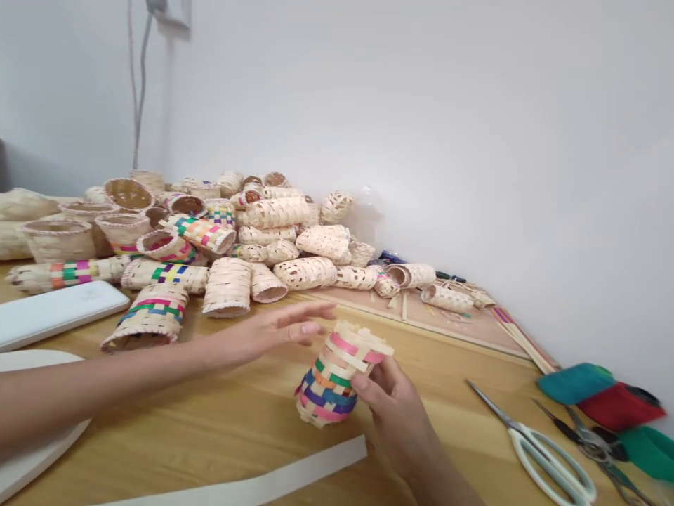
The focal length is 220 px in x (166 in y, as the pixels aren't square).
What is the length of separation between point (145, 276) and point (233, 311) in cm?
14.5

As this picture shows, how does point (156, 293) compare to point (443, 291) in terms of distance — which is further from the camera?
point (443, 291)

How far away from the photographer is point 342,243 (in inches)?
18.63

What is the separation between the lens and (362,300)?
20.43 inches

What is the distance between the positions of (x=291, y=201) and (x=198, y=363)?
39.0cm

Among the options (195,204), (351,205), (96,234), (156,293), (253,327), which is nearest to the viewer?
(253,327)

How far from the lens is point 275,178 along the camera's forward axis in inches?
24.64

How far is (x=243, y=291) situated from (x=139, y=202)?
0.388m

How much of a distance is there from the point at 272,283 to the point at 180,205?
326mm

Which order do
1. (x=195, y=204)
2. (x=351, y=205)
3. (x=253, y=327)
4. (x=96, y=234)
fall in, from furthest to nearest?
1. (x=351, y=205)
2. (x=195, y=204)
3. (x=96, y=234)
4. (x=253, y=327)

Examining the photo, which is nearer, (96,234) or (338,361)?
(338,361)

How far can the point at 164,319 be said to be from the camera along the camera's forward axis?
0.254 meters

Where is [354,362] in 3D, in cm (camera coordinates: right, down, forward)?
(1.6, 13.6, 20.8)

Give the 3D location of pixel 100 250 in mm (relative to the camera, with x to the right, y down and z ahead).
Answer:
(-400, -6, 362)

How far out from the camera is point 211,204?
44.4 cm

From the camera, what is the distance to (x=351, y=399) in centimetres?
21.3

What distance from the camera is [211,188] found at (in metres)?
0.499

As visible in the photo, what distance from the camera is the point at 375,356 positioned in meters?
0.220

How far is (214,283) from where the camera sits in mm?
323

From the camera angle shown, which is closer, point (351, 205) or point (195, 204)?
point (195, 204)

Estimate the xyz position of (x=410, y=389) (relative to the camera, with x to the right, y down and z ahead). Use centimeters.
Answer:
(7.4, 18.3, 22.6)

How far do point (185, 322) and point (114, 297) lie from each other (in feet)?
0.333

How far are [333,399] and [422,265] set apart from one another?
486 millimetres
